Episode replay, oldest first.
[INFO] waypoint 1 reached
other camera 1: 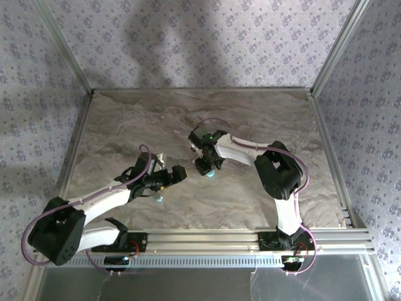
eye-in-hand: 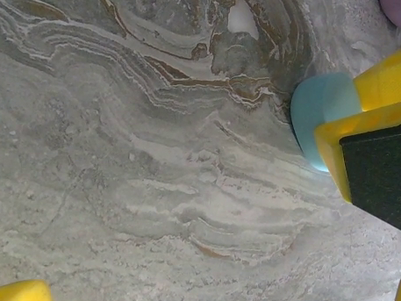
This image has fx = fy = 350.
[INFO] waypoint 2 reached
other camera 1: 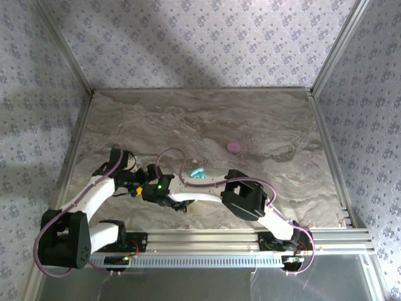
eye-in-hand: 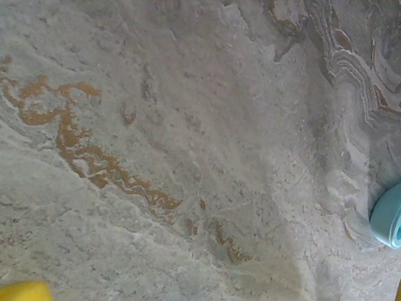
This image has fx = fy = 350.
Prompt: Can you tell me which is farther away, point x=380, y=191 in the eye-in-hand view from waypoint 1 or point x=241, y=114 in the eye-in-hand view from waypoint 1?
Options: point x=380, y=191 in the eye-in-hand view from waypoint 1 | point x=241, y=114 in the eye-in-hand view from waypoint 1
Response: point x=241, y=114 in the eye-in-hand view from waypoint 1

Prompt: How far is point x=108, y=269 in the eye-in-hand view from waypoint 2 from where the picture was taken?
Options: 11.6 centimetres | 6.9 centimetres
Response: 11.6 centimetres

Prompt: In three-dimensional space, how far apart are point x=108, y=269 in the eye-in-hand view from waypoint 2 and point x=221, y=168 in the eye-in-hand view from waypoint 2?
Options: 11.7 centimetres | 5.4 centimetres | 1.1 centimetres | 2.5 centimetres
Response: 5.4 centimetres

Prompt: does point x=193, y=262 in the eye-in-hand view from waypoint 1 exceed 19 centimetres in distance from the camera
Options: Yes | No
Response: No

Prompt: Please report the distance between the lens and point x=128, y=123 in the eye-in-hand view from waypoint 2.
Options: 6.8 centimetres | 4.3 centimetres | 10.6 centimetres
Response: 10.6 centimetres

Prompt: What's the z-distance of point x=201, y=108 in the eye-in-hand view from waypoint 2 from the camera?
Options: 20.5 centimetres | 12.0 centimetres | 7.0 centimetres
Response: 12.0 centimetres

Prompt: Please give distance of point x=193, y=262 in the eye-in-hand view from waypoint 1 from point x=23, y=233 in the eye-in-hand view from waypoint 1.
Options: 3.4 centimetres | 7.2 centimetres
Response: 7.2 centimetres

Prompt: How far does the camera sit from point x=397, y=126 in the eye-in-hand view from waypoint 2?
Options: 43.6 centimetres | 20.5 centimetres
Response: 20.5 centimetres

